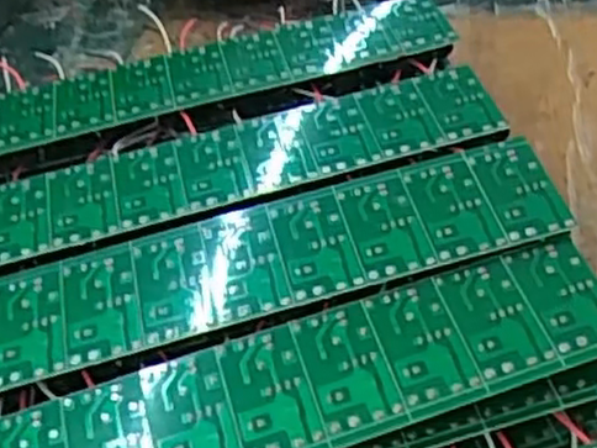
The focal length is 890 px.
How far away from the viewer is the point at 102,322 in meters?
0.244

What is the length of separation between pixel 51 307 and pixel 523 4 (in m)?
0.255

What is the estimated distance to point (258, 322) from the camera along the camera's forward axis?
240 millimetres

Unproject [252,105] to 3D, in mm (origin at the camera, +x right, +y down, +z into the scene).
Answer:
(-16, -42, 311)

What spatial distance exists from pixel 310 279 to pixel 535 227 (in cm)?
6.5

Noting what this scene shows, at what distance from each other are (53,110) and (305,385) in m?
0.145

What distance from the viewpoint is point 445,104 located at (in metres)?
0.284

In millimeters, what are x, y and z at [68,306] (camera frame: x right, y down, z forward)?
(-63, 23, 249)

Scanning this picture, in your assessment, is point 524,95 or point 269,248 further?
point 524,95

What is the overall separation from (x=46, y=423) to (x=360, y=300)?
0.283ft

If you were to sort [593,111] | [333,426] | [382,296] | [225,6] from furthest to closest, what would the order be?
[225,6] → [593,111] → [382,296] → [333,426]

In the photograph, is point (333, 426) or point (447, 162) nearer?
point (333, 426)

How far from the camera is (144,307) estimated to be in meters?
0.245

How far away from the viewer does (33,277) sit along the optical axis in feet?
0.846

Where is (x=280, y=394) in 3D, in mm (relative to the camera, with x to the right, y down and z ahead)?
(-4, 43, 226)

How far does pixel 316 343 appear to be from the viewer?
234 mm

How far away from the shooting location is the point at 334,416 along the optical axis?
22.0 centimetres

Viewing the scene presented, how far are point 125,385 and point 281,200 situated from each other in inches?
2.73

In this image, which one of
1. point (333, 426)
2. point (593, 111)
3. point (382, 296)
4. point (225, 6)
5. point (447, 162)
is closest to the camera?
point (333, 426)

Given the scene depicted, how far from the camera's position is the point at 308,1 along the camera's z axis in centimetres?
41.3

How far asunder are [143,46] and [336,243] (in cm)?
20.1

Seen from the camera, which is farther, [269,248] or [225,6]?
[225,6]

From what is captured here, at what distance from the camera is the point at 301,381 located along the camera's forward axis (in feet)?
0.745
